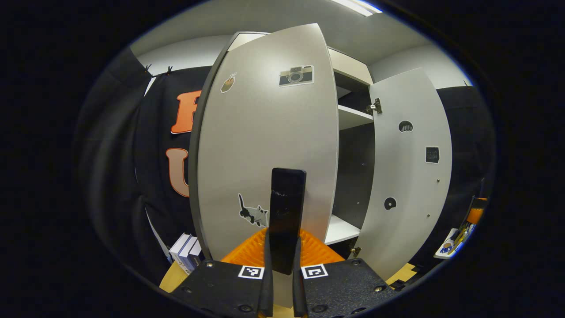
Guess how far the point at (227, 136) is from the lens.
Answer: About 15 cm from the camera.
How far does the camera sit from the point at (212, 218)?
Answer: 15 cm from the camera.
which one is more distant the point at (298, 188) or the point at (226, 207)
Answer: The farther one is the point at (226, 207).
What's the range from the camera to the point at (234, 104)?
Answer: 15 cm.
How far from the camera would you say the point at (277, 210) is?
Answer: It's roughly 12 cm from the lens.
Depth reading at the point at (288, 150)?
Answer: I'd estimate 14 cm.
